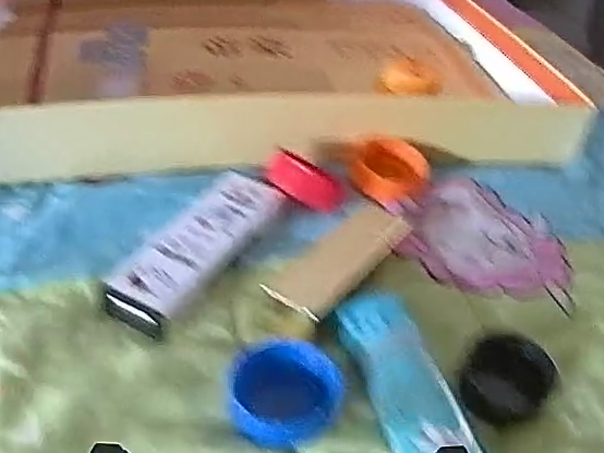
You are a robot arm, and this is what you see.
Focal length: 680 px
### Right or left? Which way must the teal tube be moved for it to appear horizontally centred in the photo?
left

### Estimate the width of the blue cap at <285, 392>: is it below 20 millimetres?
Nope

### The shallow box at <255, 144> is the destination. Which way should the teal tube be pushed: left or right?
left

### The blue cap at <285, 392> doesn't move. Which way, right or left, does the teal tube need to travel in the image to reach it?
left

